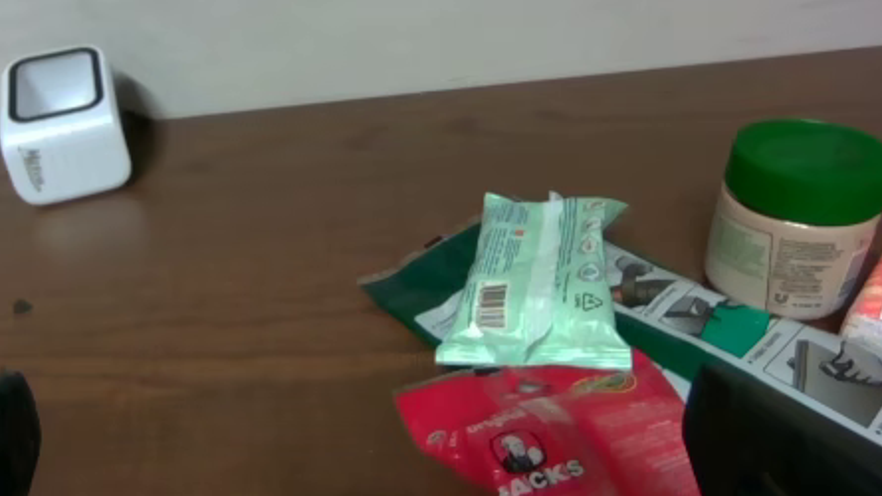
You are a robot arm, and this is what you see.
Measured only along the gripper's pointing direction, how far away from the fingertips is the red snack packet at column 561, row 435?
~98 mm
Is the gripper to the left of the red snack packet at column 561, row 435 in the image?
Yep
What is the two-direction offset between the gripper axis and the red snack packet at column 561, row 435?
74 mm right, then 100 mm down
